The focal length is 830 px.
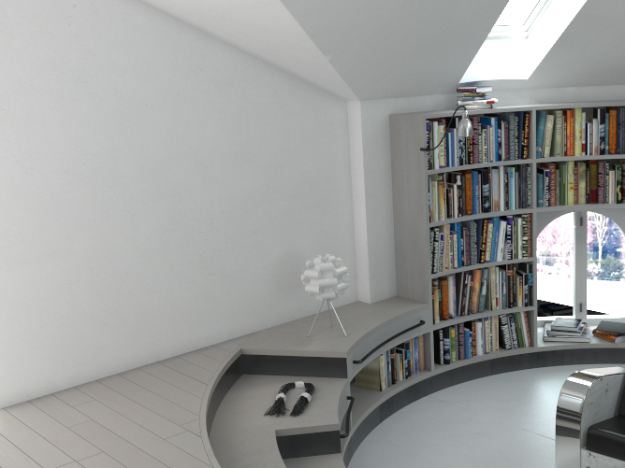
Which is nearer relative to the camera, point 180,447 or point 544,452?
point 180,447

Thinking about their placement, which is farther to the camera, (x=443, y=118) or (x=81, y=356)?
(x=443, y=118)

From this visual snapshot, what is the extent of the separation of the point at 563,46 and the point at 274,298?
8.95 feet

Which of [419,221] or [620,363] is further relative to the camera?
[620,363]

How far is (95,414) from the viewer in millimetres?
4411

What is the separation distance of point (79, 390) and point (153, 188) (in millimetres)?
1233

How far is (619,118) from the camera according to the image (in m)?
6.06

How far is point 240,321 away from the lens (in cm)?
552

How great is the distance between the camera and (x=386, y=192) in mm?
6054

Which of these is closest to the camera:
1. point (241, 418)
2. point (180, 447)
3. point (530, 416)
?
point (180, 447)

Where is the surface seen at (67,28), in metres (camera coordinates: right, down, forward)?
(-1.31, -1.11, 4.58)

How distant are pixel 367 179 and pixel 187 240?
56.4 inches

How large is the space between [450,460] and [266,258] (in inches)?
69.8

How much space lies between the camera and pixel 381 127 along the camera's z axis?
5.95m

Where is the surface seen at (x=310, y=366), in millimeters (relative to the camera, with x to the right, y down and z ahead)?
(-12, 827, 5172)

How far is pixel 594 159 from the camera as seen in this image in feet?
20.1

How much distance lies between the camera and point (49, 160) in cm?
460

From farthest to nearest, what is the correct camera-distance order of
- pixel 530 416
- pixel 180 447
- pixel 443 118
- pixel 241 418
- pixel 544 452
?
pixel 443 118, pixel 530 416, pixel 544 452, pixel 241 418, pixel 180 447

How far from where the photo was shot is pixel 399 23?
16.2 ft

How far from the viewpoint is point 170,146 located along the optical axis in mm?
5048

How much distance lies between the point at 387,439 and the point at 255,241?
5.14ft

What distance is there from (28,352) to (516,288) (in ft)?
11.8

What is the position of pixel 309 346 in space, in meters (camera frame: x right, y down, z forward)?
(-0.02, 0.71, 5.24)
